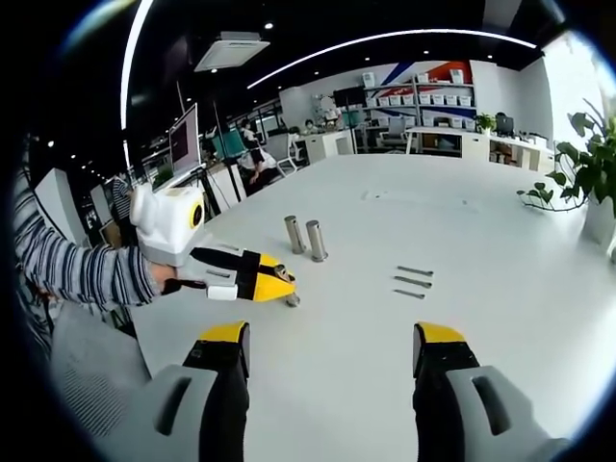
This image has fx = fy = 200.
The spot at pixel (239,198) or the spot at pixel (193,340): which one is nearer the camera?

the spot at pixel (193,340)

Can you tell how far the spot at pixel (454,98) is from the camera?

Its depth is about 314.5 centimeters.

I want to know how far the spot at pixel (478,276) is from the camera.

Around 21.6 centimeters.

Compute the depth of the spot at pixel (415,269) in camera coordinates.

It's about 26.0 centimeters away.

